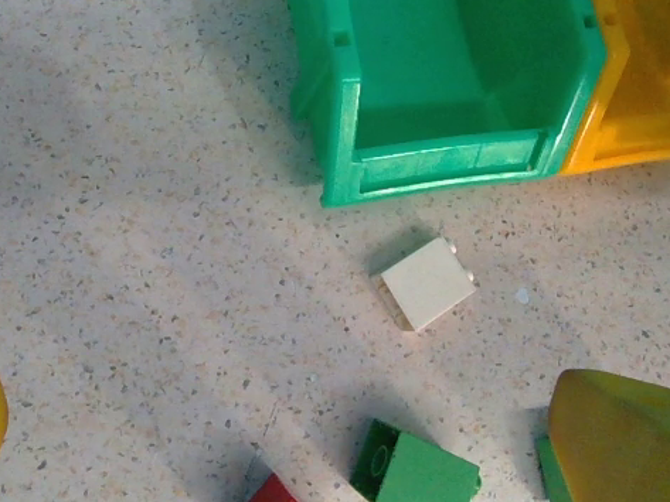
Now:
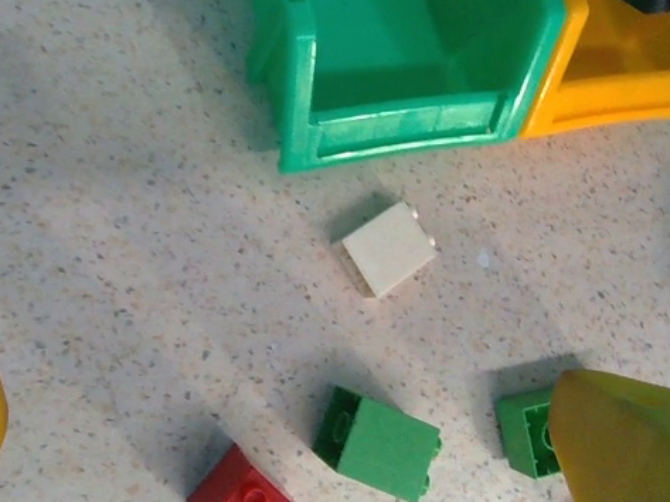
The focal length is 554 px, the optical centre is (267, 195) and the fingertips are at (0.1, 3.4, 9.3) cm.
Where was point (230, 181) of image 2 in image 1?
[272, 214]
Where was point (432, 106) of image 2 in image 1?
[473, 144]
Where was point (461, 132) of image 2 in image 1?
[500, 169]
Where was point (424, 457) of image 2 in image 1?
[463, 494]
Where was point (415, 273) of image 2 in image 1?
[454, 308]
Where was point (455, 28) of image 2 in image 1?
[495, 68]
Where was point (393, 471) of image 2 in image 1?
out of view
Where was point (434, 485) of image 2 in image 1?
out of view
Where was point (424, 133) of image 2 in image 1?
[464, 170]
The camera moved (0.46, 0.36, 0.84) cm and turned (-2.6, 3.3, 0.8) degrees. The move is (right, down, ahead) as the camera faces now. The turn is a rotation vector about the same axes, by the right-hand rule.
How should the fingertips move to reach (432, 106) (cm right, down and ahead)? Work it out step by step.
Same point in image 1: (473, 144)
Lens distortion: small
Without the rotation = (473, 144) rotated by (2.6, -3.3, -0.8) degrees = (437, 117)
Shift in y = 117 - 106 = 11 px
Pixels from centre = 117 - 195 = -78 px
Depth = (focal length * move down - pixels from centre * move ahead) / shift = (554 * 0.36 - (-78) * 0.84) / 11 = (199.44 - (-65.52)) / 11 = 264.96 / 11 = 24.1 cm
Right of the camera = (x - centre x) * depth / focal length = (432 - 267) * 24.1 / 554 = 7.2 cm
Down from the camera = (y - centre y) * depth / focal length = (106 - 195) * 24.1 / 554 = -3.9 cm
Offset = (right, down, depth) - fingertips = (7.2, -3.9, 24.1) - (0.1, 3.4, 9.3) = (7.1, -7.3, 14.8) cm
Between the fingers? no
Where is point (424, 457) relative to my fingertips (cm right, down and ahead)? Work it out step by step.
Same point in image 1: (463, 494)
Lens distortion: small
Without the rotation = (463, 494) rotated by (2.6, -3.3, -0.8) degrees = (428, 455)
Shift in x = 428 - 424 = 4 px, too small to triangulate
Depth ~ 22.7 cm
Right of the camera ~ 6.5 cm
Down from the camera ~ 10.9 cm
Offset = (right, down, depth) - fingertips = (6.5, 10.9, 22.7) - (0.1, 3.4, 9.3) = (6.4, 7.5, 13.4) cm
Between the fingers? no
